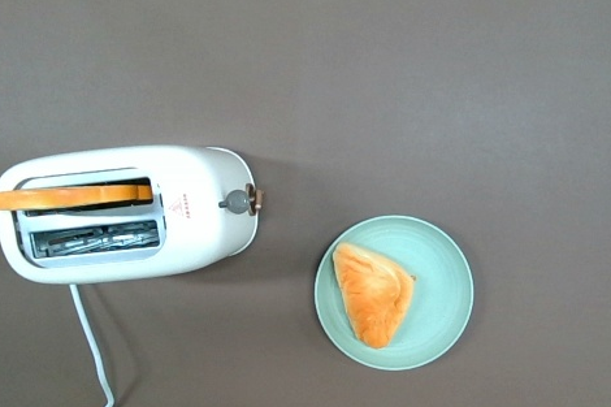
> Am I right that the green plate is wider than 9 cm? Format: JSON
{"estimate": true}
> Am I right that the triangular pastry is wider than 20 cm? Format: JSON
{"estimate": false}
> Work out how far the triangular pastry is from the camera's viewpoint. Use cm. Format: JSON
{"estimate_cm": 60.4}
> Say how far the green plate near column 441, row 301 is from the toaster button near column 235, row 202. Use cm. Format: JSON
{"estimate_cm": 29.1}
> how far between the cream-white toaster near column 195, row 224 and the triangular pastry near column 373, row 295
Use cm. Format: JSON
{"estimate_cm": 22.5}
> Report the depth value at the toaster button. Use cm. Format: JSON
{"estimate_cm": 50.1}
